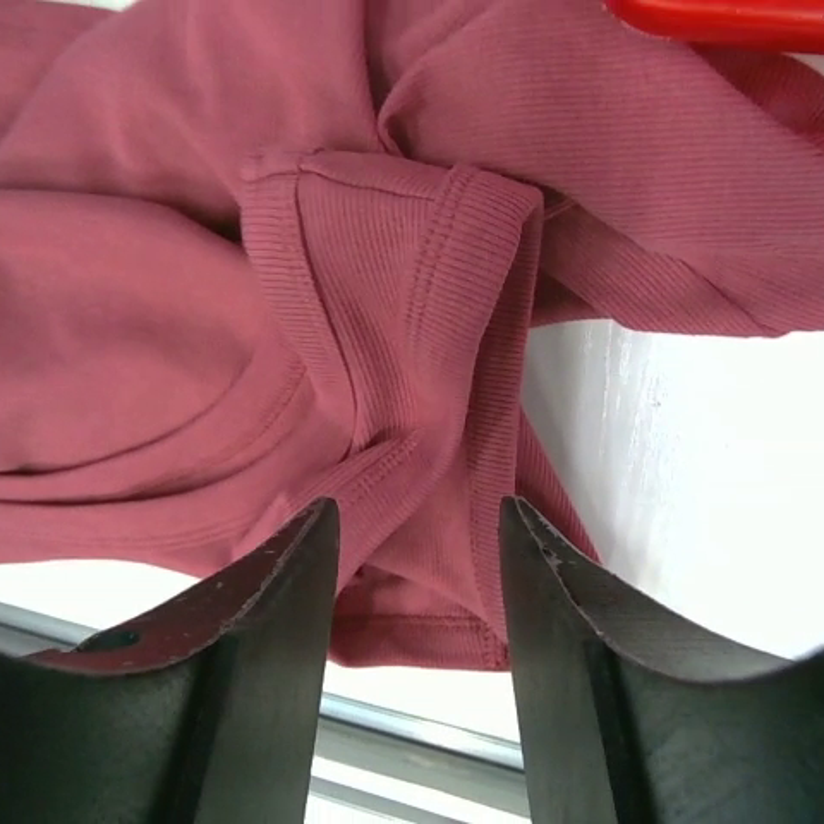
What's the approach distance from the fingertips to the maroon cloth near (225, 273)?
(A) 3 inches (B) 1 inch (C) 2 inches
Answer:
A
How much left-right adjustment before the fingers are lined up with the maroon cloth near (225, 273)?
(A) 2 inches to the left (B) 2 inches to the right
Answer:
A
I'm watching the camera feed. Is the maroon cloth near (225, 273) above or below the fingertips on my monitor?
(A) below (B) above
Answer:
B
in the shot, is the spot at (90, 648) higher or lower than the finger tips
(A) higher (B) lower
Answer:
B
